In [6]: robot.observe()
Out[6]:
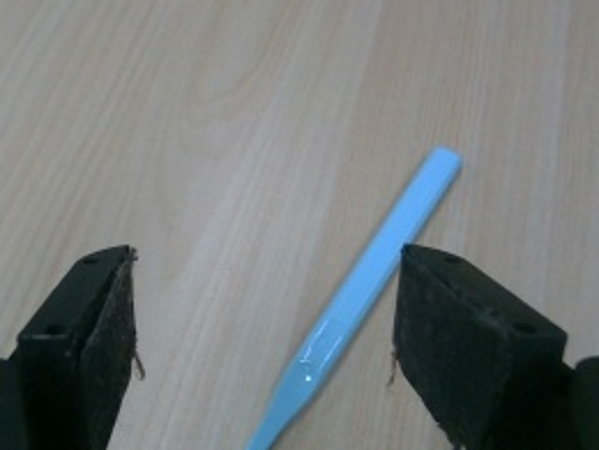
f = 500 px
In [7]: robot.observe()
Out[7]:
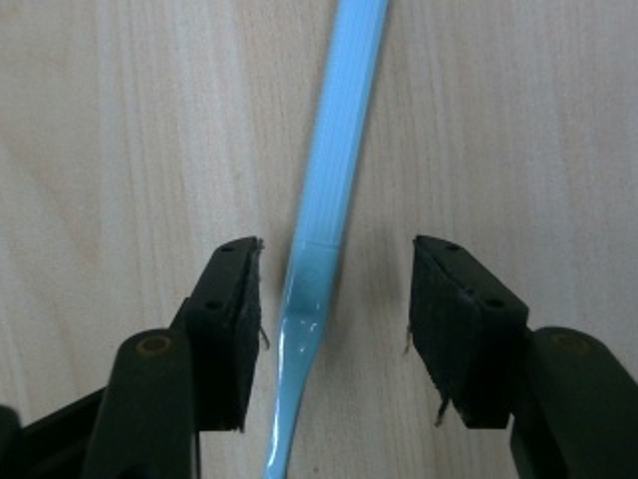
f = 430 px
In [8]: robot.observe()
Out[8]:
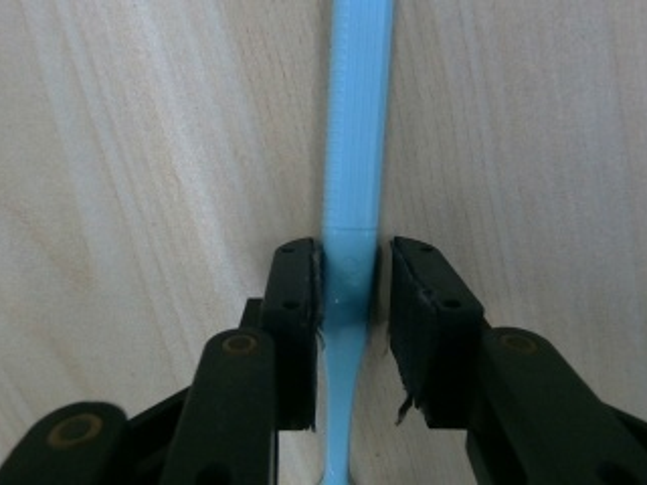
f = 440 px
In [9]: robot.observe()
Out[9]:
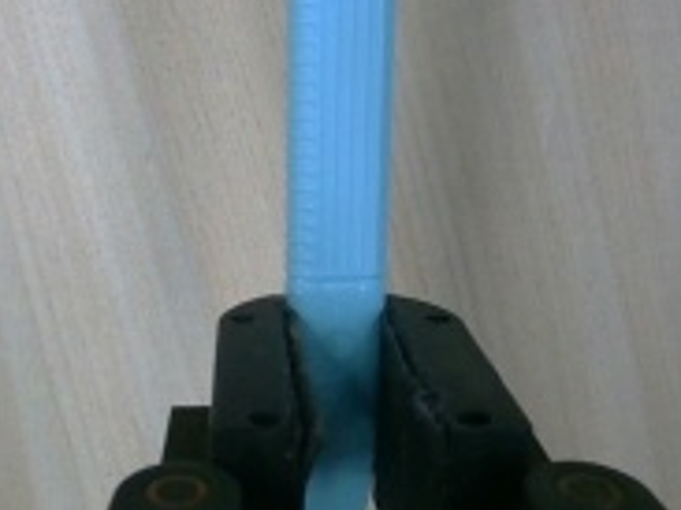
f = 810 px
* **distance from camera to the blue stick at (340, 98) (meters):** 0.084
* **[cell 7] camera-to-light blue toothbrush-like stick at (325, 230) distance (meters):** 0.118
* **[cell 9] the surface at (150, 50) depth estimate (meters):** 0.160
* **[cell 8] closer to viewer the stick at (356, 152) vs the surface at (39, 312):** stick at (356, 152)
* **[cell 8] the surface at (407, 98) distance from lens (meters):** 0.102
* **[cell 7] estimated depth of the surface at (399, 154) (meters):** 0.119
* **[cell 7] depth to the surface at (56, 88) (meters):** 0.124
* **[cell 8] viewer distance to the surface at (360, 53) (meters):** 0.095
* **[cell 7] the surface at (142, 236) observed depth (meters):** 0.125
